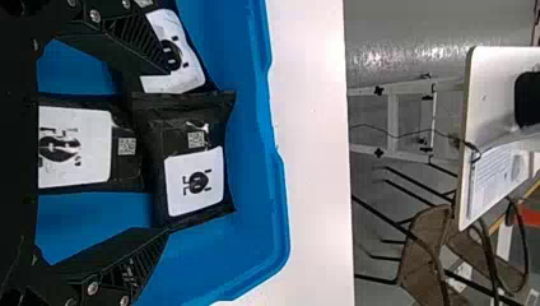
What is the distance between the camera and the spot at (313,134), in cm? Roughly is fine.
about 39 centimetres
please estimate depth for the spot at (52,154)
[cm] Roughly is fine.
about 19 centimetres
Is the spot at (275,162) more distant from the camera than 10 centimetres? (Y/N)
Y
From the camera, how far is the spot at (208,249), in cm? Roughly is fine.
about 30 centimetres
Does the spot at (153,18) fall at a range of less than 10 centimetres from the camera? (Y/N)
N
